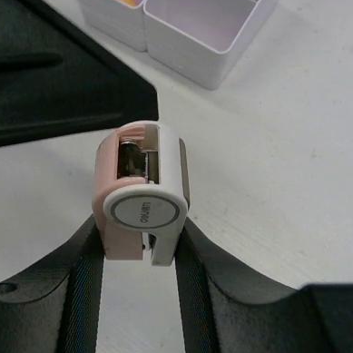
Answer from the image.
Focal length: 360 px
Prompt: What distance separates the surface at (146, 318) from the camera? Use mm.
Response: roughly 320 millimeters

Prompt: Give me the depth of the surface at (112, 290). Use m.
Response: roughly 0.326 meters

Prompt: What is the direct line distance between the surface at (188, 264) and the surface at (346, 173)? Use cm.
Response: roughly 30.4 centimeters

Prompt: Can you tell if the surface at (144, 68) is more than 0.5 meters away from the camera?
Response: no

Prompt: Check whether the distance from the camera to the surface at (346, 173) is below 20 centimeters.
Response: no

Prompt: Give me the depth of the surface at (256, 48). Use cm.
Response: roughly 40.5 centimeters

